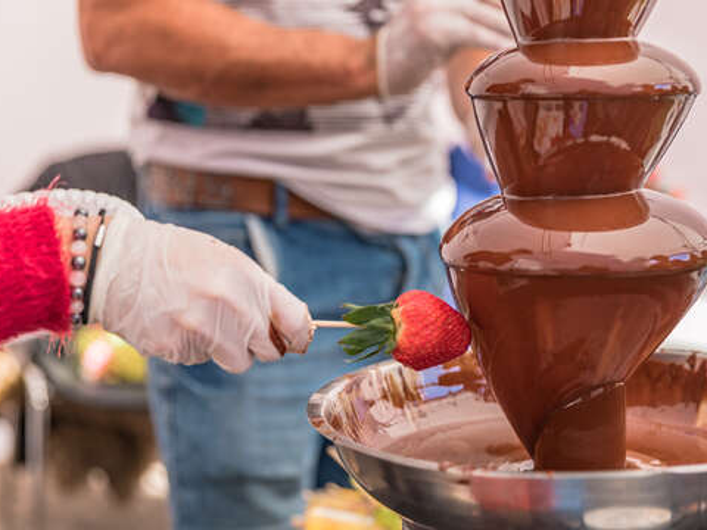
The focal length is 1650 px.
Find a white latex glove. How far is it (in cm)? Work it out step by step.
Pixel: (193, 299)
Endpoints: (99, 264), (308, 340)
Size in the image = sqrt((308 - 99)^2 + (340 - 264)^2) = 222 px
True size: about 13.6 cm
Distance from the camera = focal length * true size / size in the image = 1650 * 13.6 / 222 = 101.1 cm
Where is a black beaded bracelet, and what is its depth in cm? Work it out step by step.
Pixel: (81, 264)
Endpoints: (77, 324), (89, 214)
Size in the image = sqrt((89 - 77)^2 + (324 - 214)^2) = 111 px
True size: about 6.6 cm
Distance from the camera = focal length * true size / size in the image = 1650 * 6.6 / 111 = 98.1 cm
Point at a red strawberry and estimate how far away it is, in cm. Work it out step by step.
Pixel: (408, 330)
Endpoints: (345, 336), (469, 331)
Size in the image = sqrt((469 - 345)^2 + (336 - 331)^2) = 124 px
True size: about 7.1 cm
Distance from the camera = focal length * true size / size in the image = 1650 * 7.1 / 124 = 94.5 cm
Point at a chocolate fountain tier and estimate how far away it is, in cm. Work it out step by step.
Pixel: (576, 308)
Endpoints: (526, 449), (620, 193)
Size in the image = sqrt((620 - 526)^2 + (449 - 193)^2) = 273 px
True size: about 14.9 cm
Distance from the camera = focal length * true size / size in the image = 1650 * 14.9 / 273 = 90.1 cm
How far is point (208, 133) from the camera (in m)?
1.48
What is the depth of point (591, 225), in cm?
88.8
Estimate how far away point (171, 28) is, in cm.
136.3
